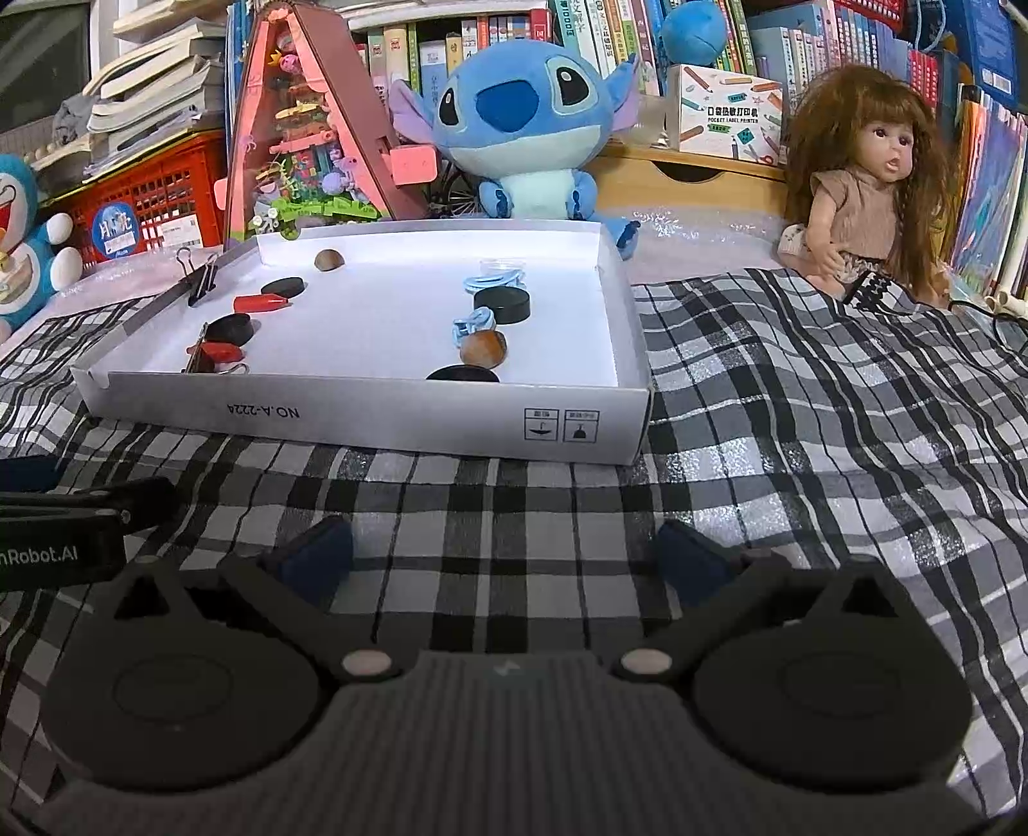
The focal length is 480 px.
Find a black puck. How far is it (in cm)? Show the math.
Pixel: (502, 303)
Edges: (474, 305), (530, 305)
Span in the image = 530 - 474 = 56 px
Physical span ≈ 3.2 cm
Distance from the camera = focal length · physical span / span in the image = 480 · 3.2 / 56 = 27.4 cm
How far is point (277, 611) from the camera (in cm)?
6.5
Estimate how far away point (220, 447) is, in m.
0.183
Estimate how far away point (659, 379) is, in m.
0.221
